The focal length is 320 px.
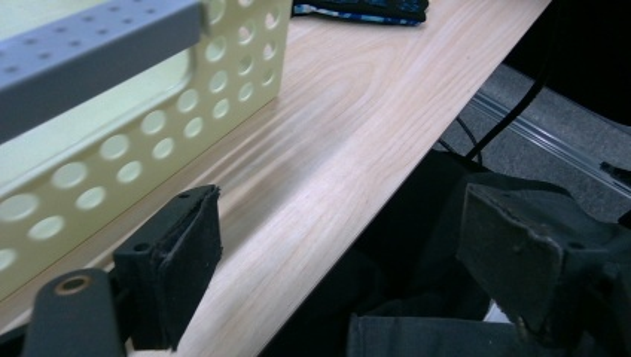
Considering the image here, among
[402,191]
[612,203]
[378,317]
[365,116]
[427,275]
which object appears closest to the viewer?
[365,116]

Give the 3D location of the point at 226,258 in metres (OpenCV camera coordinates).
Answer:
(-0.035, 0.032, 0.129)

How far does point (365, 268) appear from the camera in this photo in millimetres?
266

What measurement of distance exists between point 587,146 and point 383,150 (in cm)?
138.4

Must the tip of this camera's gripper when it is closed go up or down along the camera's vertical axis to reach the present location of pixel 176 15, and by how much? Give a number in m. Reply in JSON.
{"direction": "up", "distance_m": 0.047}

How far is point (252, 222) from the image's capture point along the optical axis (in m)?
0.139

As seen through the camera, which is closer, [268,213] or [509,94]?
[268,213]

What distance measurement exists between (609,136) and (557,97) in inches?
9.09

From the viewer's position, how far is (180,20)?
0.079 meters

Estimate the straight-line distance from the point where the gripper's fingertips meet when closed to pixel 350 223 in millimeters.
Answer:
35

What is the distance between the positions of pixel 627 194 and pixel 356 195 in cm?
136.9

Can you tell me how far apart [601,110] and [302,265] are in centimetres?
136.9

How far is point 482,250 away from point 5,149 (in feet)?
0.616

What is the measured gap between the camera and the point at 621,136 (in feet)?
4.032

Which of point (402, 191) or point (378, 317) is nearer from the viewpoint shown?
point (378, 317)

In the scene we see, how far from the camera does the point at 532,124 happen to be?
1.185m

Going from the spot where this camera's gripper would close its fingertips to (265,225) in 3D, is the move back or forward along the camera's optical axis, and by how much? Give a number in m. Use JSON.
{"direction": "forward", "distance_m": 0.026}

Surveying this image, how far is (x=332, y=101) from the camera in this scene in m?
0.185

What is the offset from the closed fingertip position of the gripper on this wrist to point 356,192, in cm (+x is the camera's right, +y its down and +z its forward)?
(1.0, -0.1, 4.1)

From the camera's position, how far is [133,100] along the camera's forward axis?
16.1 cm

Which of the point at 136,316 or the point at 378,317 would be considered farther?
the point at 378,317

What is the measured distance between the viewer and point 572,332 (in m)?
0.065

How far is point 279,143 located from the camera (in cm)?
16.4

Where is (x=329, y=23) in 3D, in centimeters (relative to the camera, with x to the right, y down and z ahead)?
(1.0, -11.0, 22.7)

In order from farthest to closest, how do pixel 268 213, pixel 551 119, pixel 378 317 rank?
pixel 551 119
pixel 378 317
pixel 268 213

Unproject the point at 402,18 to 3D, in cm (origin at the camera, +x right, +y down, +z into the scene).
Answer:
(6.2, -11.4, 23.0)
